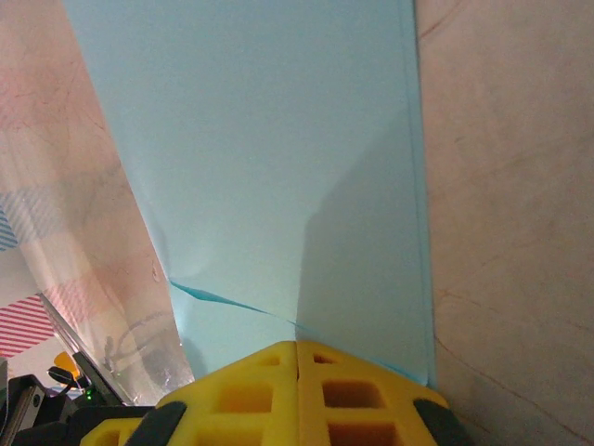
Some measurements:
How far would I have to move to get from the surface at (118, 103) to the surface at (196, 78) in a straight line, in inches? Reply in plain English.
Measured point to point, the surface at (118, 103) and the surface at (196, 78) are 1.9 inches apart.
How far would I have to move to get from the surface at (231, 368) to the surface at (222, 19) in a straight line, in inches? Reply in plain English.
Measured point to point, the surface at (231, 368) and the surface at (222, 19) are 2.8 inches apart.
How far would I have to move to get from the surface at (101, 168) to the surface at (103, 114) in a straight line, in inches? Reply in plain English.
Measured point to point, the surface at (101, 168) and the surface at (103, 114) are 1.2 inches apart.
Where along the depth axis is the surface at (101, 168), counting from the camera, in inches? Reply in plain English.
The surface at (101, 168) is at a depth of 6.0 inches.
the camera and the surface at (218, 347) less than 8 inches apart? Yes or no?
yes
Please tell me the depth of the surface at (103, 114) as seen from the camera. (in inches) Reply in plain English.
Relative to the camera, the surface at (103, 114) sits at a depth of 5.1 inches.
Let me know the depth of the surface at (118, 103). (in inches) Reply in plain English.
Measured from the camera, the surface at (118, 103) is 4.6 inches away.
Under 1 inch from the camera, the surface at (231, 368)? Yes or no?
no
